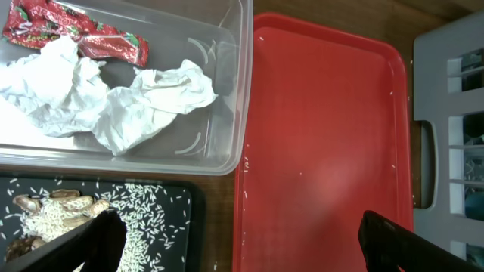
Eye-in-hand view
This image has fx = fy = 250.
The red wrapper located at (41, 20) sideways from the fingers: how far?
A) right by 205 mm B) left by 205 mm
B
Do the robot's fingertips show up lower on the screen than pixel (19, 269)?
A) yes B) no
B
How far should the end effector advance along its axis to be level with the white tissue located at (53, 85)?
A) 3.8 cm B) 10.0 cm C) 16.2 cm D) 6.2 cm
C
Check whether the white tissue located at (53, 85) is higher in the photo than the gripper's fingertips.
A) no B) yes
B
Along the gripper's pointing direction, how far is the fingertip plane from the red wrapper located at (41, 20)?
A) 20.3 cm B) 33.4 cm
A
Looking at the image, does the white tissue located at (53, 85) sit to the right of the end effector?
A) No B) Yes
A
